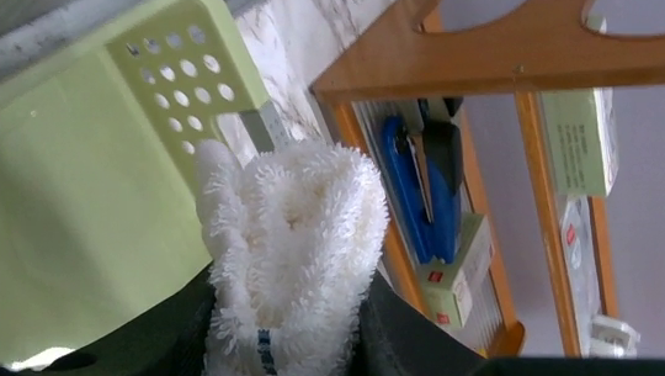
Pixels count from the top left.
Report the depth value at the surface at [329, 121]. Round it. 42 centimetres
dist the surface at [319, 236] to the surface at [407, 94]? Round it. 26 centimetres
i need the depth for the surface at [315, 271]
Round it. 11 centimetres
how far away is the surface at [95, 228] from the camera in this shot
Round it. 27 centimetres
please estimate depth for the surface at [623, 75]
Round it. 28 centimetres
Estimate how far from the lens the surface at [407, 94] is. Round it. 35 centimetres
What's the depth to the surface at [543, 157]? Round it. 34 centimetres
